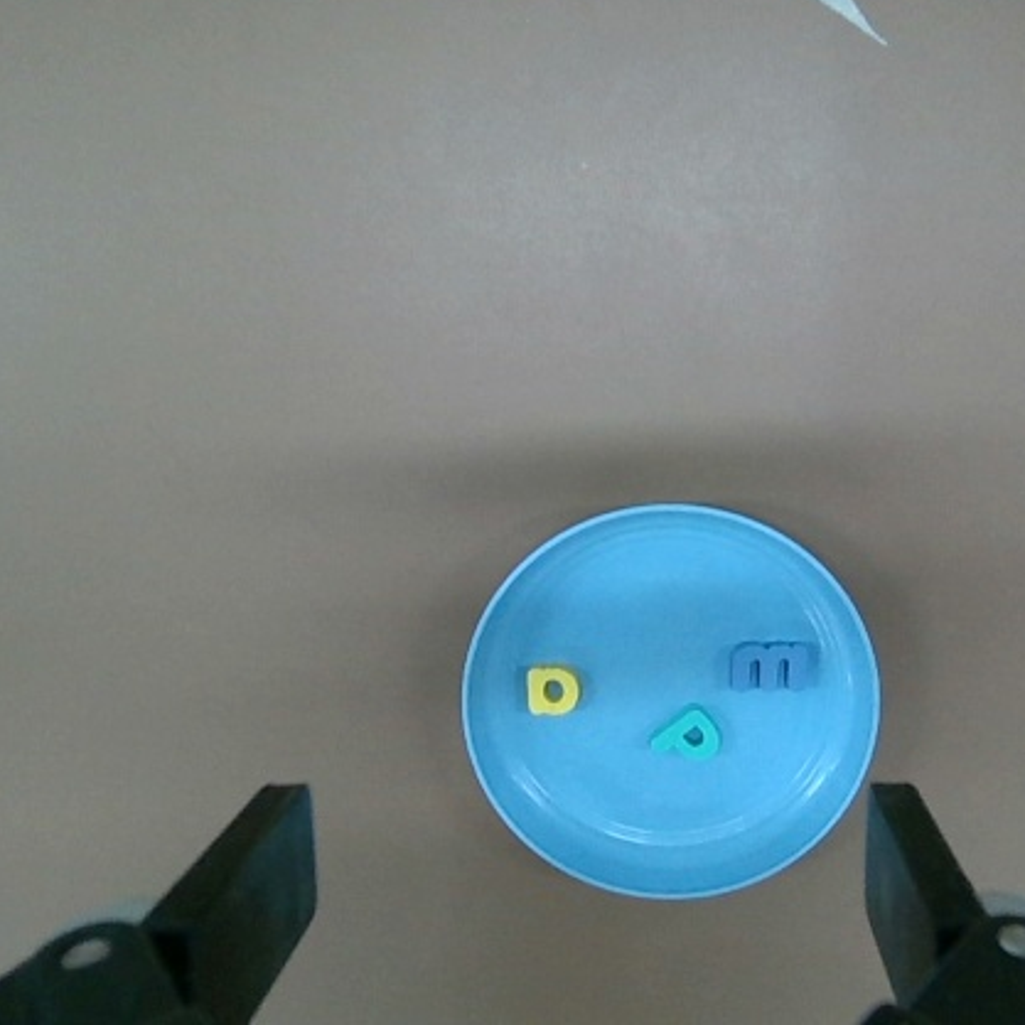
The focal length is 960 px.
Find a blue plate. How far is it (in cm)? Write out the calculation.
Location: (674, 674)
Opposite edges: (463, 700), (878, 700)
Size in the image = 878 − 463 = 415 px
True size ≈ 19.7 cm
Distance = focal length × true size / size in the image = 960 × 19.7 / 415 = 45.6 cm
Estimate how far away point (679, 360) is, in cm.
45.1
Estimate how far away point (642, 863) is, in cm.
47.0
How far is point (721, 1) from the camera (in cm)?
42.8
